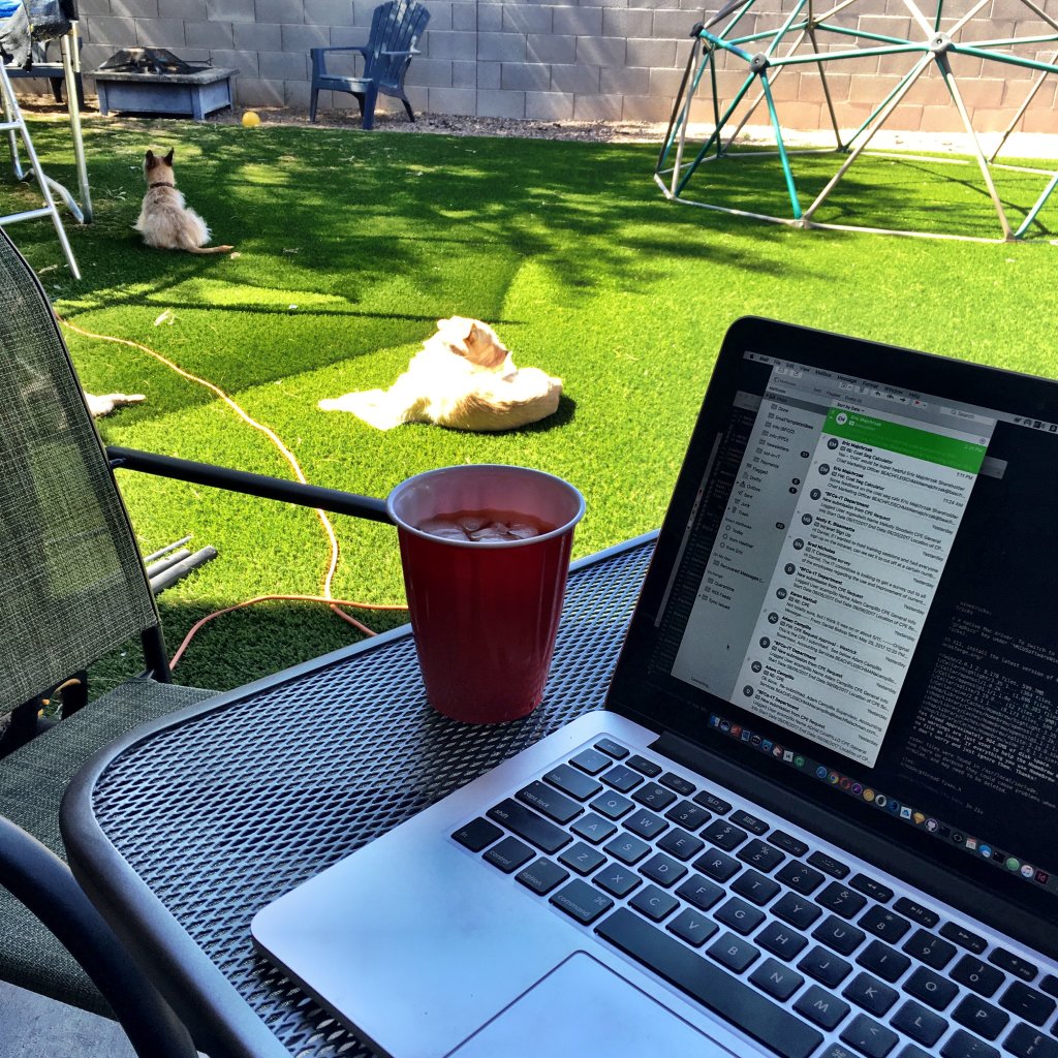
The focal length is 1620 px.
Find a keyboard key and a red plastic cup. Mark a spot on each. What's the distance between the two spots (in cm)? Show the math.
Keyboard key: pixel (529, 826), depth: about 69.5 cm
Red plastic cup: pixel (486, 587), depth: about 73.1 cm
Gap across the image: about 10.3 cm
Depth gap = 73.1 - 69.5 = 3.6 cm
Distance = sqrt(gap across the image^2 + depth gap^2) = sqrt(10.3^2 + 3.6^2) = 10.9 cm
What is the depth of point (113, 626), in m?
1.067
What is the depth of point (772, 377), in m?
0.727
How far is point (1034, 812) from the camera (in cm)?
65.6
